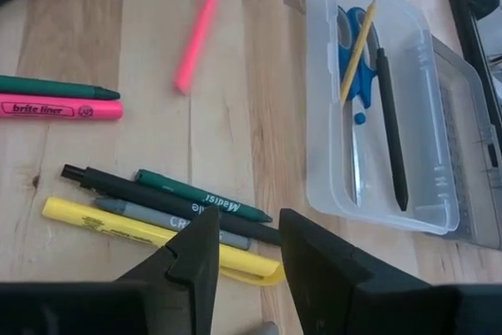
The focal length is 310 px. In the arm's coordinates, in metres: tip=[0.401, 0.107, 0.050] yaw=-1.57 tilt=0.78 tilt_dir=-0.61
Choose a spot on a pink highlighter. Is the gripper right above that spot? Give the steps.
Pink highlighter: pixel (23, 108)
Spot straight below the gripper: (179, 228)
Error right in the image: about -0.079 m
Error up in the image: about 0.048 m
Image right, in the arm's axes = (cos(yaw), sin(yaw)) = (cos(-1.57), sin(-1.57)) = (0.001, -1.000)
Image up, in the arm's axes = (-sin(yaw), cos(yaw)) = (1.000, 0.001)
Move = error right * image right + error up * image up = -0.079 * (0.001, -1.000) + 0.048 * (1.000, 0.001) = (0.048, 0.079) m
Goal = tip + move = (0.401, 0.107) + (0.048, 0.079) = (0.449, 0.186) m
Distance to move = sqrt(0.048^2 + 0.079^2) = 0.092 m
Lined up (within 0.02 m)? 0.092 >= 0.02, so no
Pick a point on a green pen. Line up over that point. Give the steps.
Green pen: pixel (13, 84)
Spot straight below the gripper: (179, 228)
Error right in the image: about -0.084 m
Error up in the image: about 0.059 m
Image right, in the arm's axes = (cos(yaw), sin(yaw)) = (cos(-1.57), sin(-1.57)) = (0.001, -1.000)
Image up, in the arm's axes = (-sin(yaw), cos(yaw)) = (1.000, 0.001)
Move = error right * image right + error up * image up = -0.084 * (0.001, -1.000) + 0.059 * (1.000, 0.001) = (0.059, 0.084) m
Goal = tip + move = (0.401, 0.107) + (0.059, 0.084) = (0.460, 0.191) m
Distance to move = sqrt(0.059^2 + 0.084^2) = 0.103 m
Lined up before moving (within 0.02 m)? 0.103 >= 0.02, so no
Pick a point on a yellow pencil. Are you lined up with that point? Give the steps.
Yellow pencil: pixel (354, 53)
Spot straight below the gripper: (179, 228)
Error right in the image: about 0.143 m
Error up in the image: about 0.149 m
Image right, in the arm's axes = (cos(yaw), sin(yaw)) = (cos(-1.57), sin(-1.57)) = (0.001, -1.000)
Image up, in the arm's axes = (-sin(yaw), cos(yaw)) = (1.000, 0.001)
Move = error right * image right + error up * image up = 0.143 * (0.001, -1.000) + 0.149 * (1.000, 0.001) = (0.149, -0.143) m
Goal = tip + move = (0.401, 0.107) + (0.149, -0.143) = (0.550, -0.036) m
Distance to move = sqrt(0.149^2 + (-0.143)^2) = 0.207 m
Lined up (within 0.02 m)? 0.207 >= 0.02, so no
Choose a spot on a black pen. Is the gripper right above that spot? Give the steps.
Black pen: pixel (390, 128)
Spot straight below the gripper: (179, 228)
Error right in the image: about 0.185 m
Error up in the image: about 0.092 m
Image right, in the arm's axes = (cos(yaw), sin(yaw)) = (cos(-1.57), sin(-1.57)) = (0.001, -1.000)
Image up, in the arm's axes = (-sin(yaw), cos(yaw)) = (1.000, 0.001)
Move = error right * image right + error up * image up = 0.185 * (0.001, -1.000) + 0.092 * (1.000, 0.001) = (0.092, -0.185) m
Goal = tip + move = (0.401, 0.107) + (0.092, -0.185) = (0.493, -0.078) m
Distance to move = sqrt(0.092^2 + (-0.185)^2) = 0.207 m
Lined up (within 0.02 m)? 0.207 >= 0.02, so no
